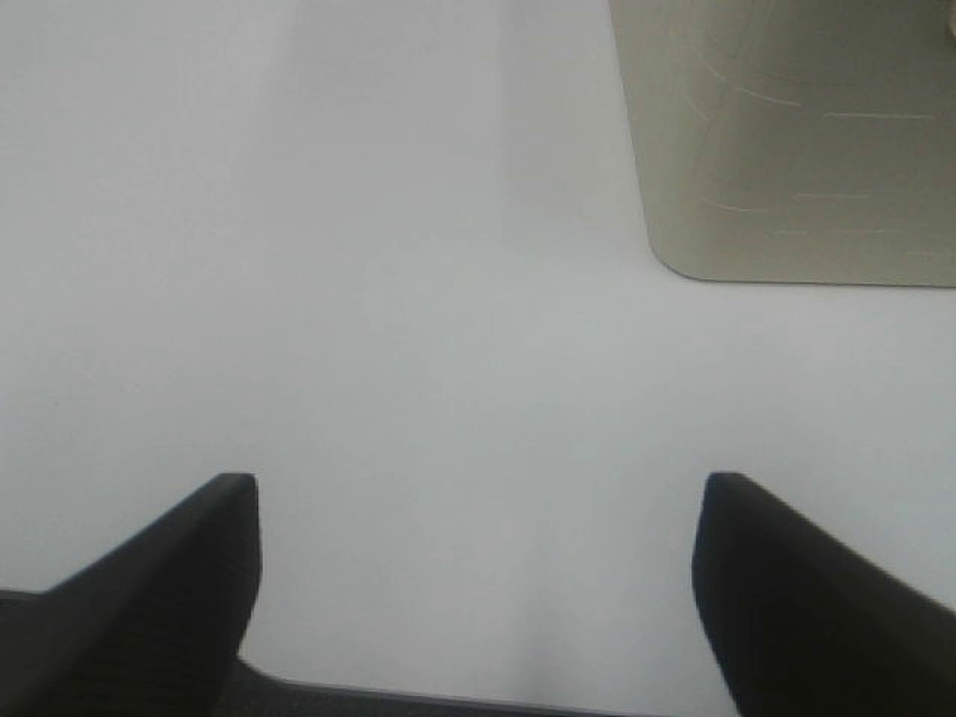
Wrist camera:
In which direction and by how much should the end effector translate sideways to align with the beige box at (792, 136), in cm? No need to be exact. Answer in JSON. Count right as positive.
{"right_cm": 14}
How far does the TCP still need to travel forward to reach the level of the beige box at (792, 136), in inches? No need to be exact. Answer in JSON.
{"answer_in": 9}
